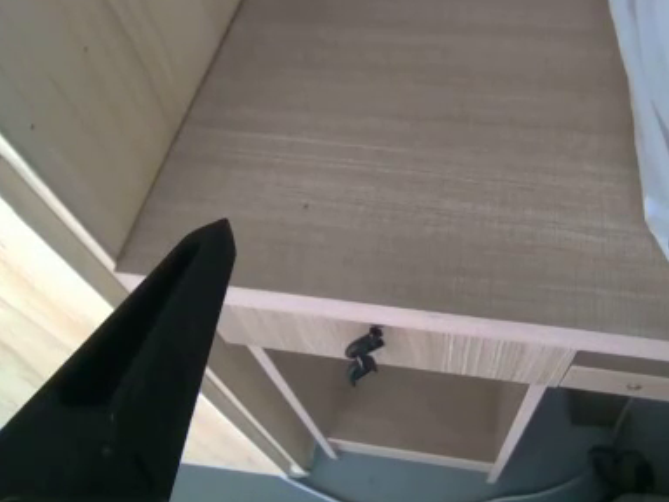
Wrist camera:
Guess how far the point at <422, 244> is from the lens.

0.369 m.

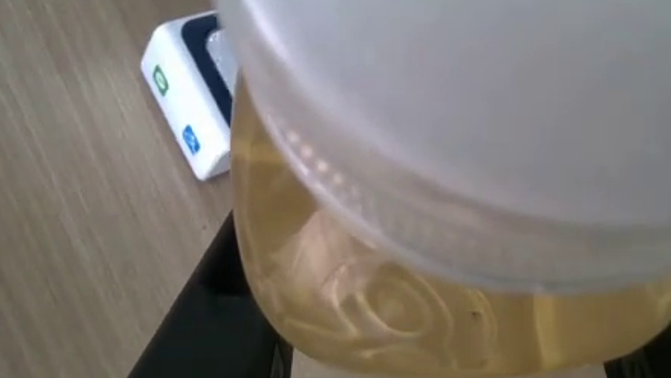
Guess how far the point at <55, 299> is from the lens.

0.303 m.

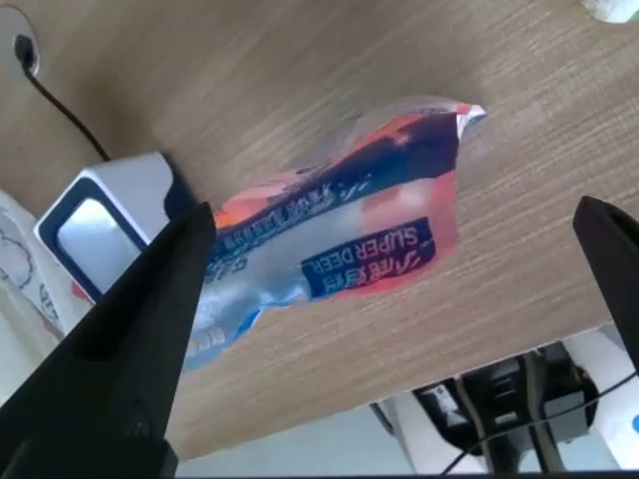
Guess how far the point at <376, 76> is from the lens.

0.276 m.

